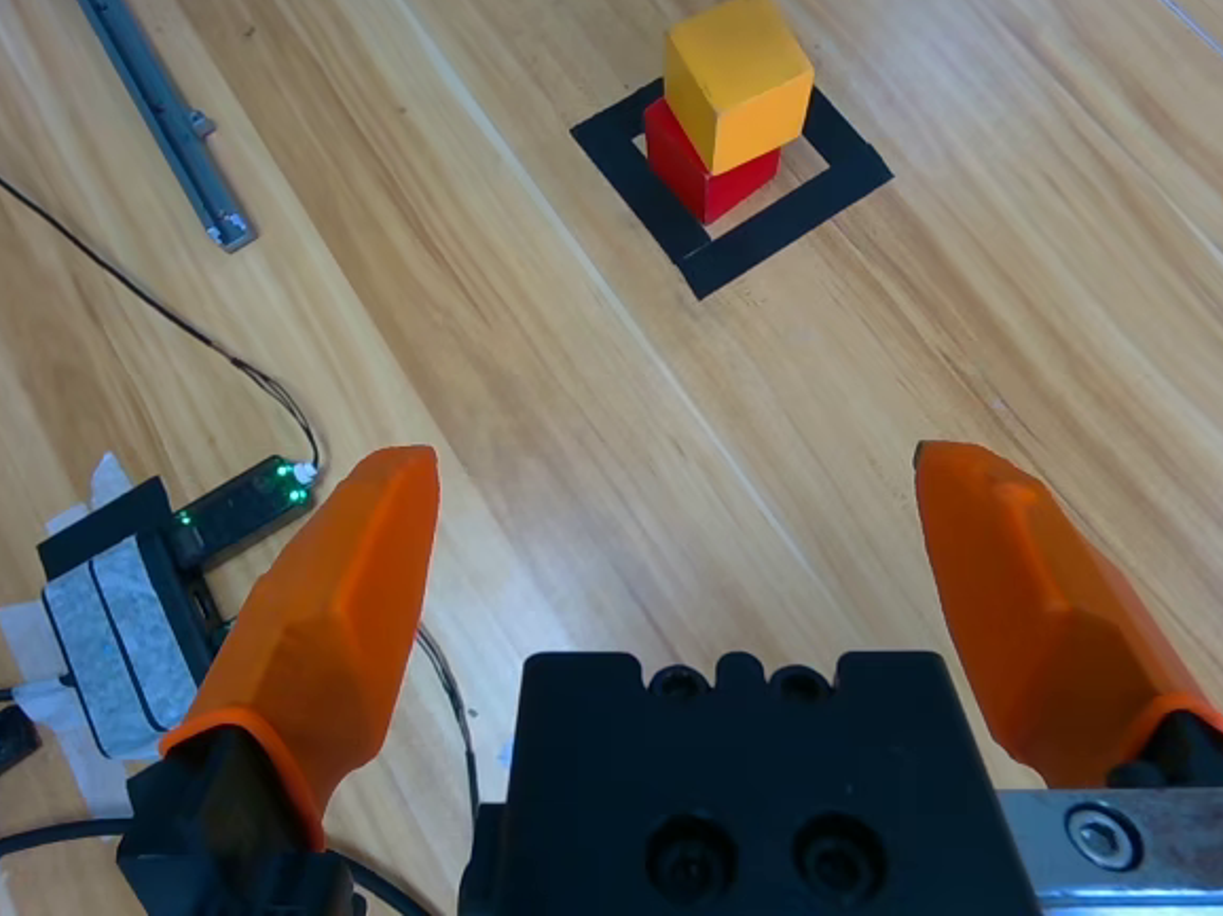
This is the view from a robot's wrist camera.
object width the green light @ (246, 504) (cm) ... 3
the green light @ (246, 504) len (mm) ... 61
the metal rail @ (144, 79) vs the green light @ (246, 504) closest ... green light
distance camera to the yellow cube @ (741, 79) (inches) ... 11
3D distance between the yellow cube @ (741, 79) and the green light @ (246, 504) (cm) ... 24
